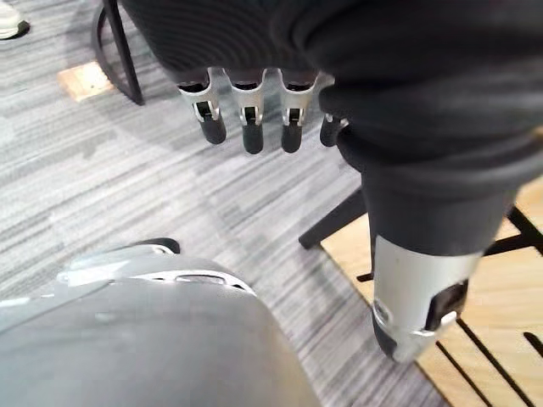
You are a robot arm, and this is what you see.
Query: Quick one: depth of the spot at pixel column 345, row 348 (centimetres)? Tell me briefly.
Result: 56.8 cm from the camera.
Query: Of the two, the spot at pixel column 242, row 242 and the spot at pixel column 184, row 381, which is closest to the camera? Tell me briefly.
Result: Going with the spot at pixel column 184, row 381.
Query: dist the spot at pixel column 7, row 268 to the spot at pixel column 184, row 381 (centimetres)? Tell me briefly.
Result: Best guess: 60.2 cm.
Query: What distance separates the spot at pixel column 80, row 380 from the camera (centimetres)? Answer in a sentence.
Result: That's 11.1 cm.
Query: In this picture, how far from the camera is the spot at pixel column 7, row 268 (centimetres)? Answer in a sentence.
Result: The spot at pixel column 7, row 268 sits about 48.1 cm away.
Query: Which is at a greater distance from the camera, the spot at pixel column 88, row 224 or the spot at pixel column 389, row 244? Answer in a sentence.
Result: The spot at pixel column 88, row 224 is deeper.
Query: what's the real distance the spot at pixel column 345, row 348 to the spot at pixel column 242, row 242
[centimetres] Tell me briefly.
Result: Estimated: 32.8 cm.
